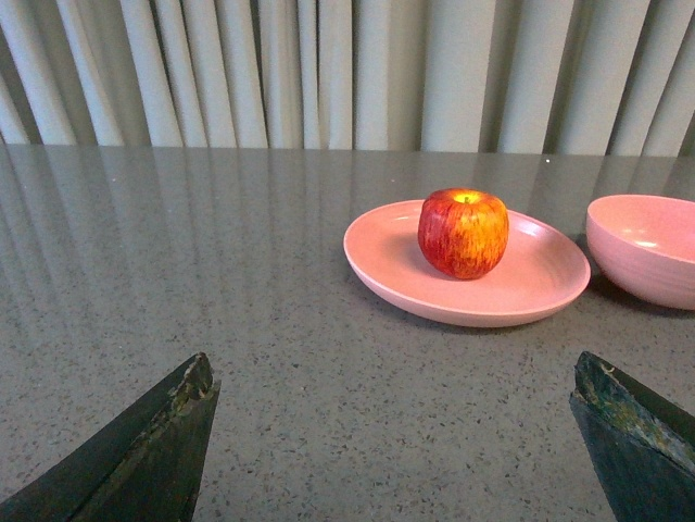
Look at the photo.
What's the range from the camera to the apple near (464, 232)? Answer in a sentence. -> From where the picture was taken, the apple near (464, 232) is about 317 mm away.
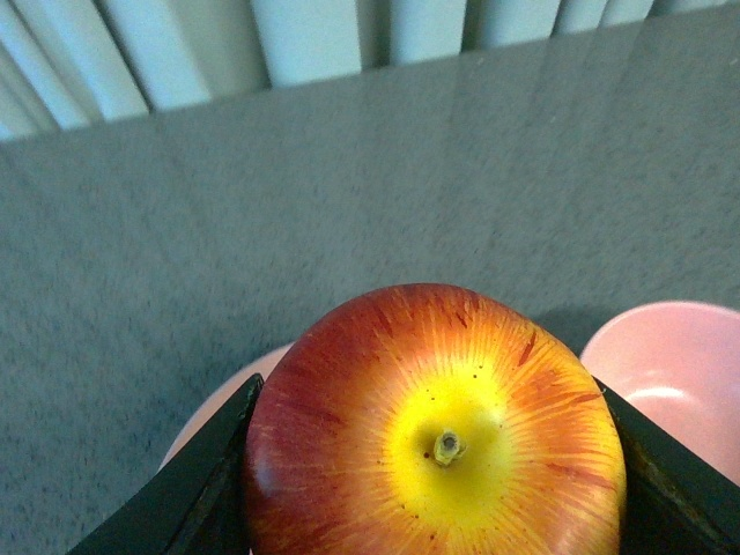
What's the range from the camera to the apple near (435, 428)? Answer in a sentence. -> From where the picture was taken, the apple near (435, 428) is about 73 mm away.
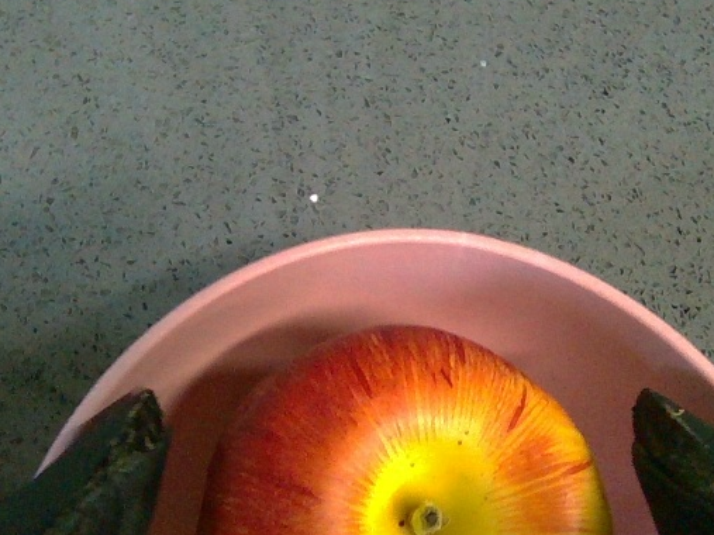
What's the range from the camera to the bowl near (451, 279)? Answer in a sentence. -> From where the picture was taken, the bowl near (451, 279) is about 117 mm away.
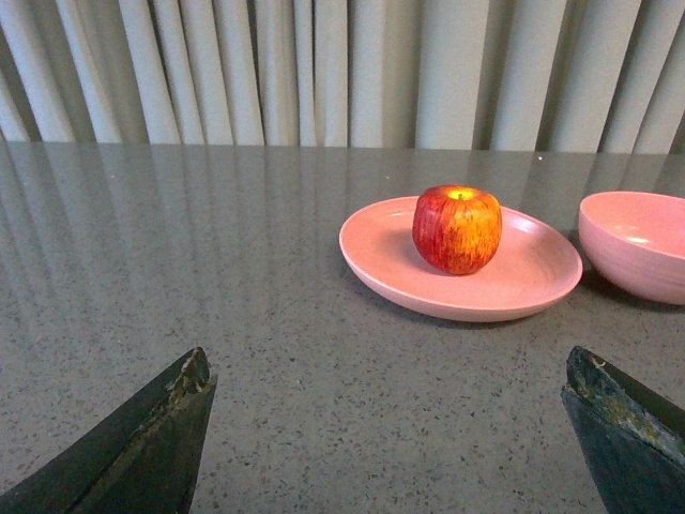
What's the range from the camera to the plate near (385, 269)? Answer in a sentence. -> From where the picture was taken, the plate near (385, 269) is about 355 mm away.
